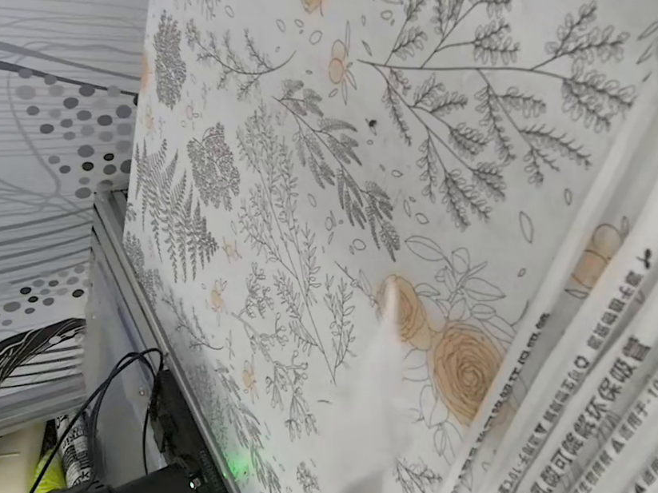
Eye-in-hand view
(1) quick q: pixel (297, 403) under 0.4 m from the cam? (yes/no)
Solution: yes
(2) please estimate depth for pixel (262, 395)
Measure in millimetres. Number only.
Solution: 343
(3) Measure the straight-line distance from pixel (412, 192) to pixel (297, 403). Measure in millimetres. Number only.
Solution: 150
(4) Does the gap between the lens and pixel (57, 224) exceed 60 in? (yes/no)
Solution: no
